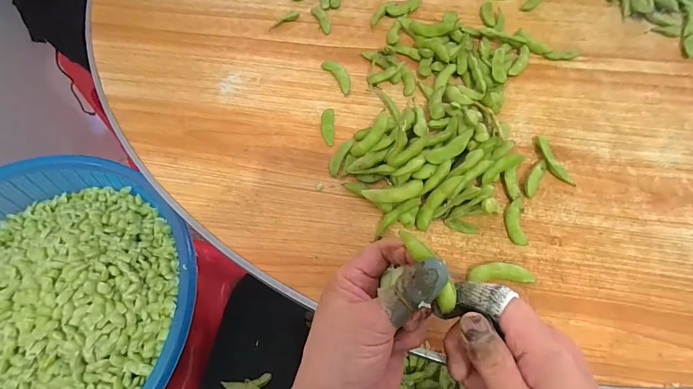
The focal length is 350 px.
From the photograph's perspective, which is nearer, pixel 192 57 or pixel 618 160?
pixel 618 160

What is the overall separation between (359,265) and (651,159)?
317mm

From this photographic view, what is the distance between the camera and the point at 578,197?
332 mm

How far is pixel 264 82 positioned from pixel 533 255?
32.2 cm

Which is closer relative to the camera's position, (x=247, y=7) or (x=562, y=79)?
(x=562, y=79)

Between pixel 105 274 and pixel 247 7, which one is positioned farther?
pixel 247 7

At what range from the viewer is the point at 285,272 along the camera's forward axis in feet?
0.979

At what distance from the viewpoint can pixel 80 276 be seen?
1.270 ft

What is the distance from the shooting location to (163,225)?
47.1 centimetres

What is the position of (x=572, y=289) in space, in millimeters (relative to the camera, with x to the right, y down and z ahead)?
(188, 79, 294)

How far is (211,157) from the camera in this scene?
353 millimetres

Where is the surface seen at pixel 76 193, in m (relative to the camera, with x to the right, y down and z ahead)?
(-0.405, -0.002, 0.531)

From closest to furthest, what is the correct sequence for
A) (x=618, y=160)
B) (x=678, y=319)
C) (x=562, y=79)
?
(x=678, y=319) < (x=618, y=160) < (x=562, y=79)

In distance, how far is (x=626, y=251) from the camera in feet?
1.005

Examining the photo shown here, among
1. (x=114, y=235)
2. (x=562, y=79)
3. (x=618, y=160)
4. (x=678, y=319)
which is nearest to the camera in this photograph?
(x=678, y=319)

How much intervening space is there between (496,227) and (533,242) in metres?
0.033

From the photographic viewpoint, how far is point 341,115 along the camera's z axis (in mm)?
375

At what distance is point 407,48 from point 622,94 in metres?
0.236

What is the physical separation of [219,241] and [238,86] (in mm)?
180

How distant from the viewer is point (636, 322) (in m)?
0.281

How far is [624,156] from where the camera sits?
350mm

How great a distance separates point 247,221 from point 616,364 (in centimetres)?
31.5

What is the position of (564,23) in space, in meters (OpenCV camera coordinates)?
(0.267, -0.211, 0.434)
